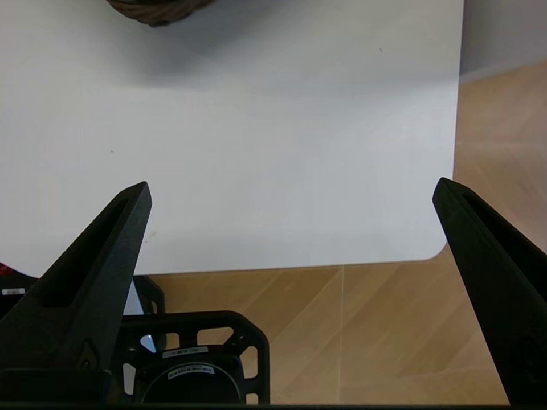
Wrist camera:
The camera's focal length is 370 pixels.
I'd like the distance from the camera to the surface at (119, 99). 12.2 inches
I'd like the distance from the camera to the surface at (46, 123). 11.6 inches
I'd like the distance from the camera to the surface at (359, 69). 14.7 inches
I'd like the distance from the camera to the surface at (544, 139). 57.2 inches
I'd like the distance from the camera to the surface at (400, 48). 15.1 inches
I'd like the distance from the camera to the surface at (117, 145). 12.2 inches
